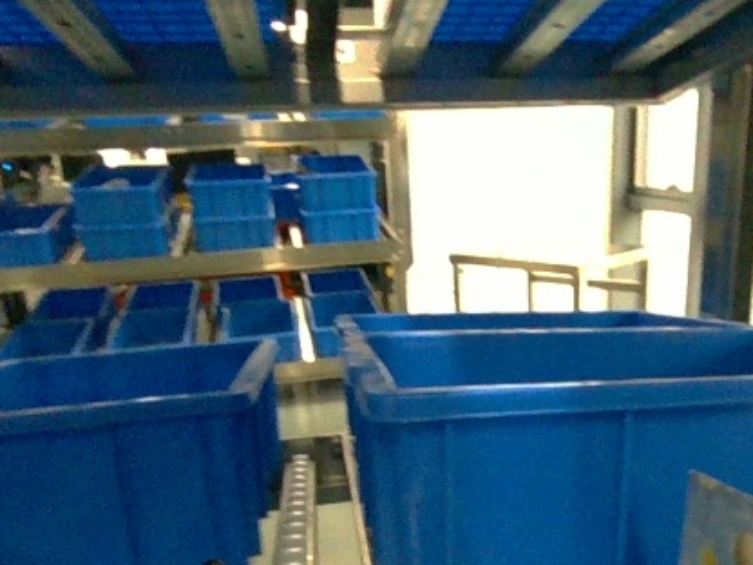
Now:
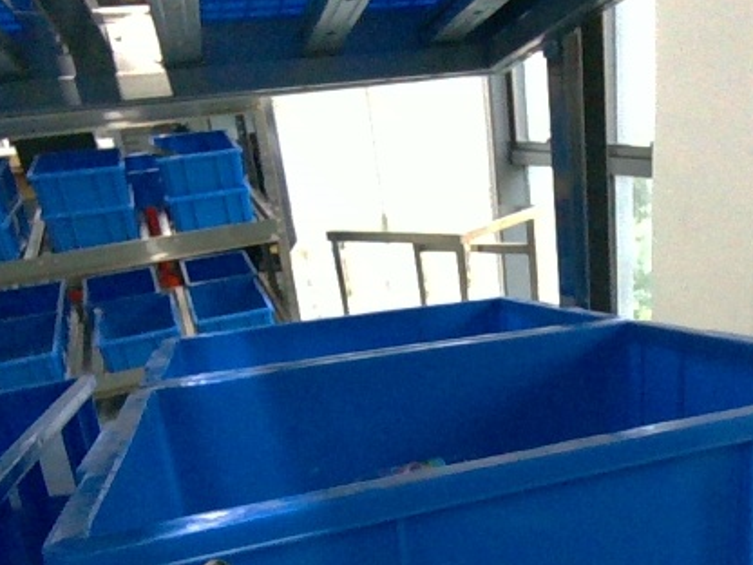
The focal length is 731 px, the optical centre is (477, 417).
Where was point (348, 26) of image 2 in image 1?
[545, 52]
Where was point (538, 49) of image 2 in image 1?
[705, 84]
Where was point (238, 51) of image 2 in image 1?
[440, 69]
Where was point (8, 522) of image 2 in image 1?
[243, 425]
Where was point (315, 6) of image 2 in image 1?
[523, 31]
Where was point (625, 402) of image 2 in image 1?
out of view
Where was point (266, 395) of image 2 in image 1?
[449, 356]
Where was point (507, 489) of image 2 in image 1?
[715, 402]
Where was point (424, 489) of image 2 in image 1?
[652, 390]
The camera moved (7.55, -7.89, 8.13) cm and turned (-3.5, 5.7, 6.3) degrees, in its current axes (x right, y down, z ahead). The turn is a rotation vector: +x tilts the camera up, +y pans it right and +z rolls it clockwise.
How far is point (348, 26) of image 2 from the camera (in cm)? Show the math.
In image 1: (545, 52)
Lens distortion: small
With the camera's turn undone = (545, 52) rotated by (3.5, -5.7, -6.3) degrees = (429, -6)
Parallax in x = 429 - 348 = 81 px
Pixels from centre = 429 - 477 = -48 px
Depth = (focal length * move right - pixels from centre * move ahead) / parallax = (731 * 7.55 - (-48) * 8.13) / 81 = (5519.05 - (-390.24)) / 81 = 5909.29 / 81 = 73.0 cm
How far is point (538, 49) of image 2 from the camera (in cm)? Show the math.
In image 1: (705, 84)
Lens distortion: small
With the camera's turn undone = (705, 84) rotated by (3.5, -5.7, -6.3) degrees = (593, 18)
Parallax in x = 593 - 538 = 55 px
Pixels from centre = 593 - 477 = 116 px
Depth = (focal length * move right - pixels from centre * move ahead) / parallax = (731 * 7.55 - 116 * 8.13) / 55 = (5519.05 - 943.08) / 55 = 4575.97 / 55 = 83.2 cm
